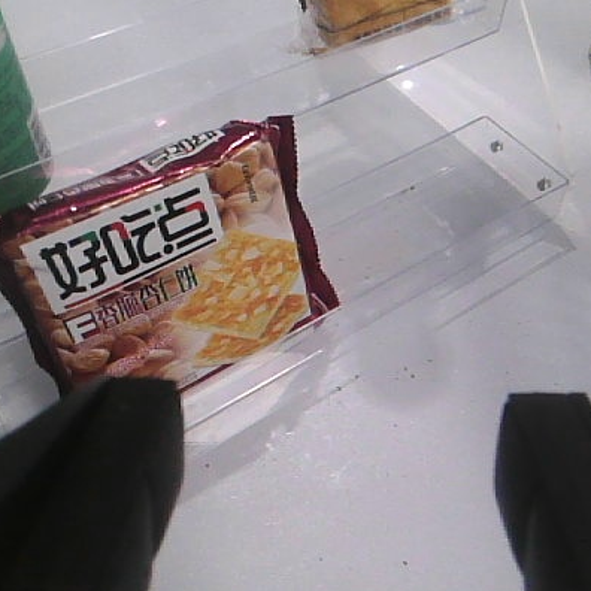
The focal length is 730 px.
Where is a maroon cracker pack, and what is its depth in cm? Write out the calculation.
Position in the image: (166, 267)
Edge pixels: (25, 328), (303, 214)
Span in the image = sqrt((303 - 25)^2 + (328 - 214)^2) = 300 px
Real span ≈ 13.7 cm
Depth = focal length * real span / span in the image = 730 * 13.7 / 300 = 33.3 cm
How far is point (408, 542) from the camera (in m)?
0.343
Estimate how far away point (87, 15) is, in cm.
61.6
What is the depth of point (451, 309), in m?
0.430
